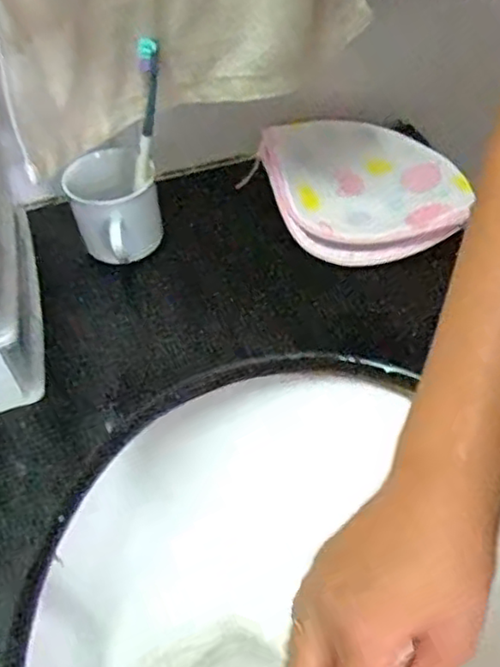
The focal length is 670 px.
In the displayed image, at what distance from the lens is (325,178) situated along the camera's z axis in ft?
2.018

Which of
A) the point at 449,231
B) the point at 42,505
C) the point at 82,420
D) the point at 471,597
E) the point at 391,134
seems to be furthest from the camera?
the point at 391,134

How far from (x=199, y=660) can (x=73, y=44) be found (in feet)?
1.493

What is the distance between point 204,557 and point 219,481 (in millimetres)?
61

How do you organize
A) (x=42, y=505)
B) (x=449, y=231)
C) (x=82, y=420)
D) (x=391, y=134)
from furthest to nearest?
(x=391, y=134) → (x=449, y=231) → (x=82, y=420) → (x=42, y=505)

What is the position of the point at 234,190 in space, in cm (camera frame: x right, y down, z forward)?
(-1.5, -13.9, 64.5)

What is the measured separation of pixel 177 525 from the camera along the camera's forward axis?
565 millimetres

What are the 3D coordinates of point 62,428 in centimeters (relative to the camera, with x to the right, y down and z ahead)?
(-13.8, 6.9, 50.2)

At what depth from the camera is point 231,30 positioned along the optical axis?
47.4 centimetres

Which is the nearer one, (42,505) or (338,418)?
(42,505)

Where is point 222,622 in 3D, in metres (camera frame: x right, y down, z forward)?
(-0.021, 0.224, 0.537)

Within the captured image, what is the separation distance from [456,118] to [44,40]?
0.532m

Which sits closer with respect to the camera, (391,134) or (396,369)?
(396,369)

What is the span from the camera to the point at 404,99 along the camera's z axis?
0.757m

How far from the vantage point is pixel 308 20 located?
458mm

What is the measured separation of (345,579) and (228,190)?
432 millimetres

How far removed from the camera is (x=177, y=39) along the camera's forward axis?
0.482 metres

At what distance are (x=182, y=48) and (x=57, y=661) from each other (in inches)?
18.07

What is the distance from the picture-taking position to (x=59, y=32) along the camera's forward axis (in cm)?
43.2

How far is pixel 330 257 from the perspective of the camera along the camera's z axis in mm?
580

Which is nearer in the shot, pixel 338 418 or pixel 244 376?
pixel 244 376

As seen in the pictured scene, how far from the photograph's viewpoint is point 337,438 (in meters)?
0.597
